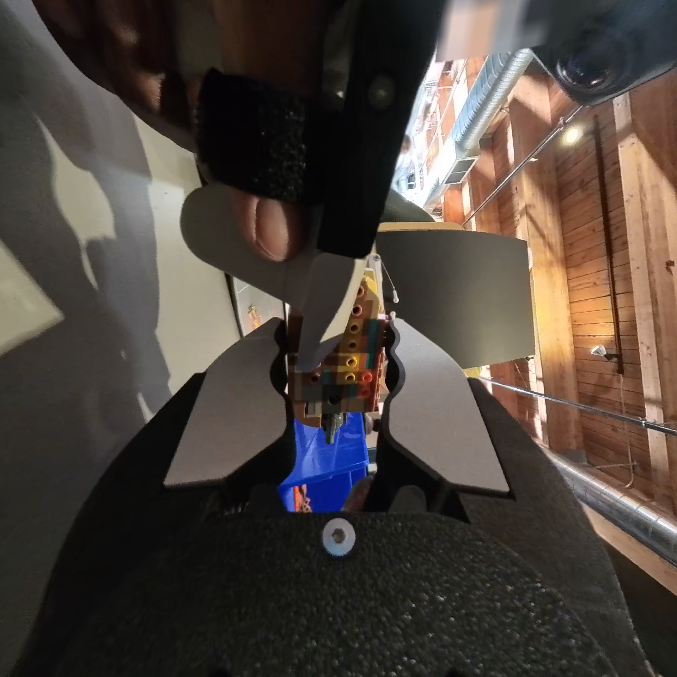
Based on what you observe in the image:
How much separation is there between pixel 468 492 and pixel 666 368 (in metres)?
3.023

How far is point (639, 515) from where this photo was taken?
1856 mm

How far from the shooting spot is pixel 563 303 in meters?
3.280

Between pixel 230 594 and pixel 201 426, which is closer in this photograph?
pixel 230 594

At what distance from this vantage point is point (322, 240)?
0.080 m

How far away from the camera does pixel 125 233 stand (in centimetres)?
12.9

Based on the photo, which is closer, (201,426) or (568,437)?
(201,426)

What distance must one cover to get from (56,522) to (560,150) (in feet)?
14.991

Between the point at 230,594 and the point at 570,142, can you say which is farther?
the point at 570,142

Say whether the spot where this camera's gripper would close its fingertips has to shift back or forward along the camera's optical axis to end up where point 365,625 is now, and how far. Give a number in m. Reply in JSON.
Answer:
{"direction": "back", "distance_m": 0.104}

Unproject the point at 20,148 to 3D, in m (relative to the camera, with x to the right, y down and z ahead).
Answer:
(-0.100, -0.060, 0.089)

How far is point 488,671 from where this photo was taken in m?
0.037

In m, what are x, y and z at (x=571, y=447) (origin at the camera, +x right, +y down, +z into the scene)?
(2.680, 1.250, 3.264)

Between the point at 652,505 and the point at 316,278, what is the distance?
2.991 m

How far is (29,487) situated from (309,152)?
0.401 ft

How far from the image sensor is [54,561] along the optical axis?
0.087 meters

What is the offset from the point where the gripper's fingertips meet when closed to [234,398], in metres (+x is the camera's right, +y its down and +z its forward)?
(-0.030, 0.026, -0.062)

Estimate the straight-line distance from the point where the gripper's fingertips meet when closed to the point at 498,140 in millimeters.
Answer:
5538

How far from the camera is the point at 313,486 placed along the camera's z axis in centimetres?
44.8

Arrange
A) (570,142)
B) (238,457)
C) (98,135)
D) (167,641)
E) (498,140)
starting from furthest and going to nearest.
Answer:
(498,140) → (570,142) → (98,135) → (238,457) → (167,641)

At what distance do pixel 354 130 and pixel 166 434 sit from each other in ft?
0.282

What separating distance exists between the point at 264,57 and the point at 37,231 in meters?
0.090

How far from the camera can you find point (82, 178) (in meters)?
0.110

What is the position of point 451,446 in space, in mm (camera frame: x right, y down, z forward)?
(28, 27, 71)

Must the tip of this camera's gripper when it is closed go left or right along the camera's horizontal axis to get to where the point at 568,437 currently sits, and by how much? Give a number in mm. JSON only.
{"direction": "right", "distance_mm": 2645}

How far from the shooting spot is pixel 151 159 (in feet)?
0.502

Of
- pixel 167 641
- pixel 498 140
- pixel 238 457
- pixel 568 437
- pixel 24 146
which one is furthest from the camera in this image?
pixel 498 140
